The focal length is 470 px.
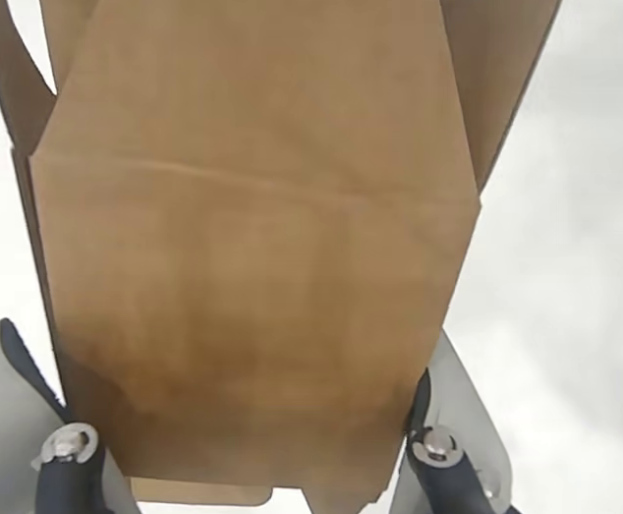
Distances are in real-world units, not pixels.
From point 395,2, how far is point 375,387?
6.8 centimetres

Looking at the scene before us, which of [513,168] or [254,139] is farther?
[513,168]

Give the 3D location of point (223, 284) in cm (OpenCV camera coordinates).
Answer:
(-1.6, 0.5, 8.5)

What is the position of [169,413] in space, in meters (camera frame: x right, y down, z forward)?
(-0.030, 0.033, 0.095)

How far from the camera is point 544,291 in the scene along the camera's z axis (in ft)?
1.060

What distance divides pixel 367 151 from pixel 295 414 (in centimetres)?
5.5

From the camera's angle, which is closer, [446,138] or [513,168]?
[446,138]

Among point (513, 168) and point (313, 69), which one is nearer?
point (313, 69)

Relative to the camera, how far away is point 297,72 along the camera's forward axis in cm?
7.7

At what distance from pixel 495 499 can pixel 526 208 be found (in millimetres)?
302

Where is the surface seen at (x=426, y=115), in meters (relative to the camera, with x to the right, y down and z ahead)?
(0.018, -0.022, 0.078)

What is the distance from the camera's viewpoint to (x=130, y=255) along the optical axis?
0.272 ft

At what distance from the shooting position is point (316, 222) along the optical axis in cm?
8.2

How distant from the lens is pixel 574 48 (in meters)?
0.382

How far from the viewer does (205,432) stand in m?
0.097

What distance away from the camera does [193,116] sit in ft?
0.255

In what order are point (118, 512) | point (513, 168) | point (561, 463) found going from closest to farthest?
point (118, 512)
point (561, 463)
point (513, 168)

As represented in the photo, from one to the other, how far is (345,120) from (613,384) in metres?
0.312

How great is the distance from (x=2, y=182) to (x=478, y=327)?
388 mm

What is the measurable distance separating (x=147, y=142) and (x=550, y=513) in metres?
0.322

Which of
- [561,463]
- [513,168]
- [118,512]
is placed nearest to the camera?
[118,512]

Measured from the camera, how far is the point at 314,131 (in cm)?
7.8

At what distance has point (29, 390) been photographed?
0.274 ft
